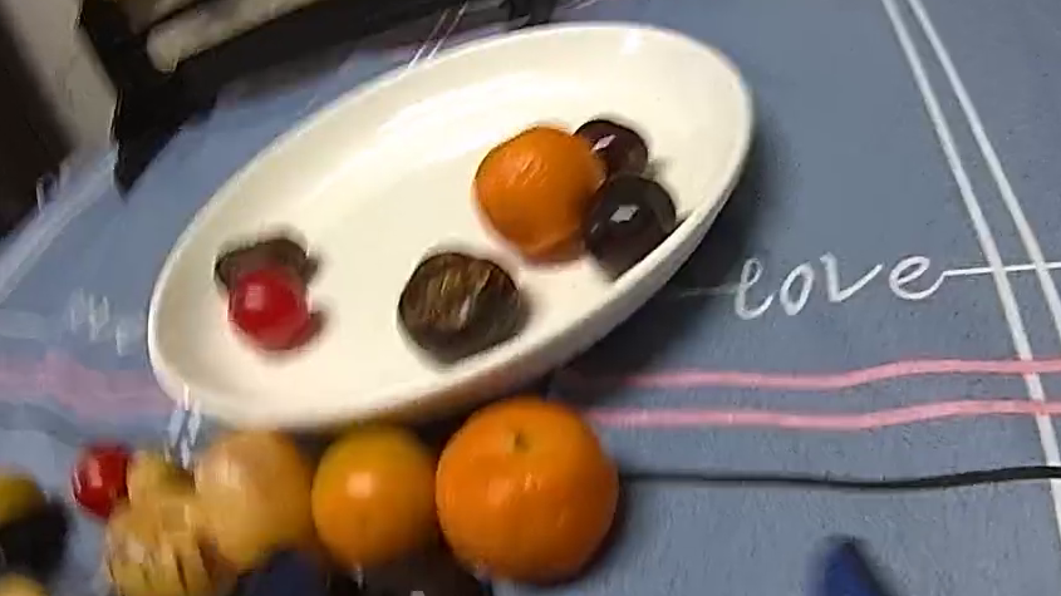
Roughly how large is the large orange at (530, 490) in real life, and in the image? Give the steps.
True size ≈ 4.5 cm
Edges: (434, 475), (619, 504)
Size in the image = √((619 - 434)² + (504 - 475)²) = 187 px
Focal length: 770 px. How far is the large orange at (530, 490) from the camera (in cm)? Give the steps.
Depth = focal length · true size / size in the image = 770 · 4.5 / 187 = 18.5 cm
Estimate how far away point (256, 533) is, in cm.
19.3
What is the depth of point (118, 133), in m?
0.521
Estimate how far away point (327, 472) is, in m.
0.198
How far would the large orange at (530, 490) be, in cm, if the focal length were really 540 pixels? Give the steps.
Depth = focal length · true size / size in the image = 540 · 4.5 / 187 = 13.0 cm
